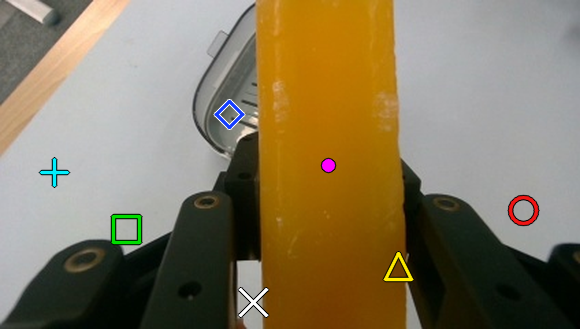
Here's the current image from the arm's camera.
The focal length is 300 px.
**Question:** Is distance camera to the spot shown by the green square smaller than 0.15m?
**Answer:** No.

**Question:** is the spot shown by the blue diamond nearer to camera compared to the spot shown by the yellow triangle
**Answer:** No.

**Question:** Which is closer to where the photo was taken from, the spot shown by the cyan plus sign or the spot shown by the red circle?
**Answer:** The nearer one is the spot shown by the red circle.

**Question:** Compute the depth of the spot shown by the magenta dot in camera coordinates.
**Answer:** About 0.072m.

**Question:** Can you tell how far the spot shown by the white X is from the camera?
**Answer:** 0.222m from the camera.

